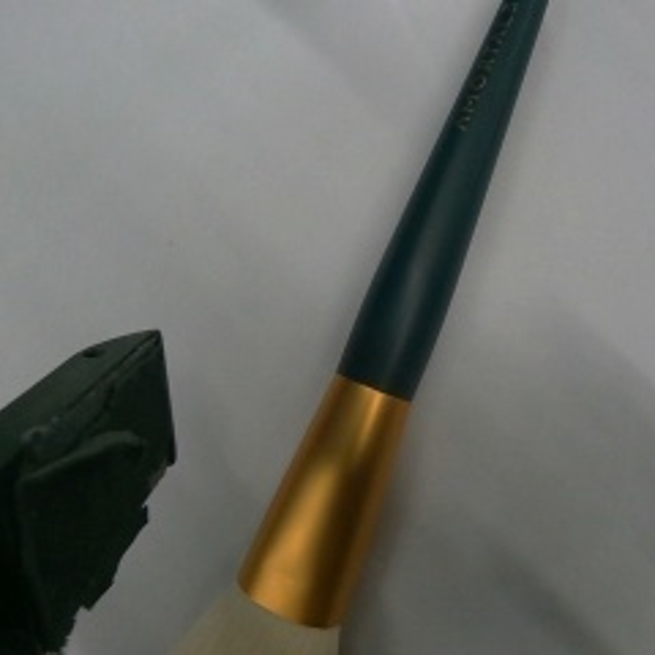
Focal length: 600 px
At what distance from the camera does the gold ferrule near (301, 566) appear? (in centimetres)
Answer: Somewhere near 11.2 centimetres.
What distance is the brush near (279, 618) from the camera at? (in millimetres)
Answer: The brush near (279, 618) sits about 110 millimetres away.
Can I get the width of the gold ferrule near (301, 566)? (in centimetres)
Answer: Approximately 2.0 centimetres.
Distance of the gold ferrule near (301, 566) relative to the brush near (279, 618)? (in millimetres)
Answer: Roughly 10 millimetres in a straight line.
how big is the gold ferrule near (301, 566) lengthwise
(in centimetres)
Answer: 4.5 centimetres, roughly.
